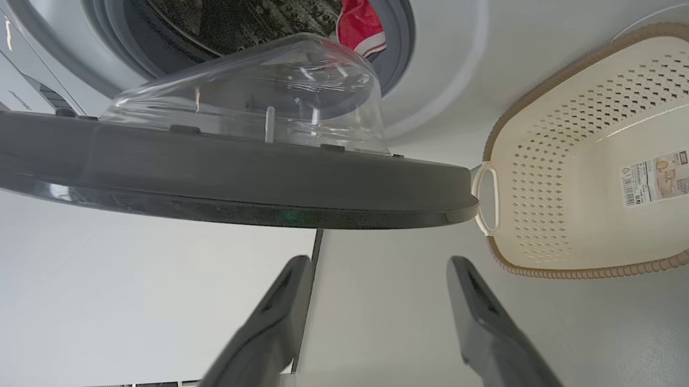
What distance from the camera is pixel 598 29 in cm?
32.7

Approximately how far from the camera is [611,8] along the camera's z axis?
30.4 cm

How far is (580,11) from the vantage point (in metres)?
0.31

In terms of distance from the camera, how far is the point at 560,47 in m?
0.35

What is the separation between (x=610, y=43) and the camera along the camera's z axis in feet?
1.11
